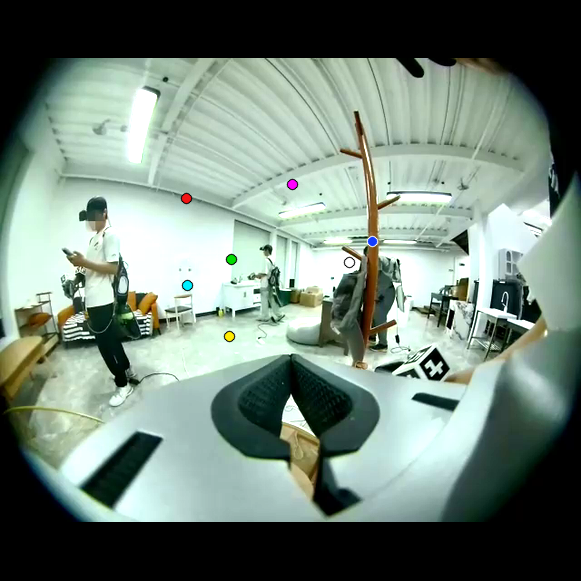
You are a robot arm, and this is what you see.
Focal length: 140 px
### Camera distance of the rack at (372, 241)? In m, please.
0.39 m

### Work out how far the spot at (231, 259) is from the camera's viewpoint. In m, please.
4.15 m

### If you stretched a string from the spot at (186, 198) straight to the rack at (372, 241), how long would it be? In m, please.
4.33 m

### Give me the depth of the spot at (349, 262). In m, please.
6.15 m

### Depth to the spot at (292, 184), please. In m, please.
2.82 m

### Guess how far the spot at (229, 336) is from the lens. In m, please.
2.49 m

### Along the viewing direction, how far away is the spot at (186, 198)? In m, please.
2.64 m

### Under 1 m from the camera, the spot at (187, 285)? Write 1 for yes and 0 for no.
0

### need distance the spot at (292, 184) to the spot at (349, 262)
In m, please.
4.46 m

